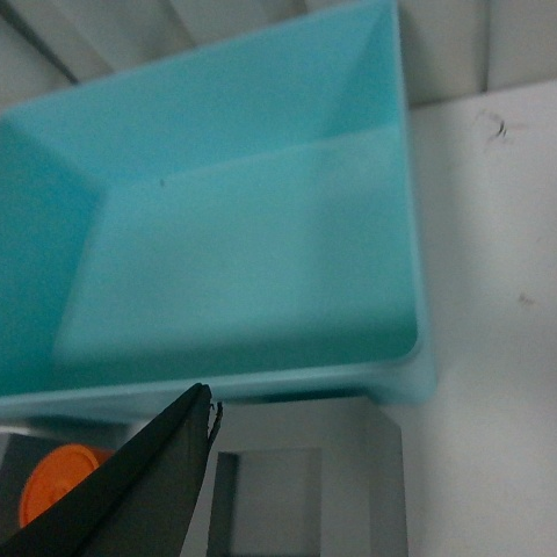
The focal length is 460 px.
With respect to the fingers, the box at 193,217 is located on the left.
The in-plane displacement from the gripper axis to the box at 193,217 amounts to 13 cm to the left and 8 cm down.
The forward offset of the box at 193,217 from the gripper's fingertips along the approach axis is 29 cm.
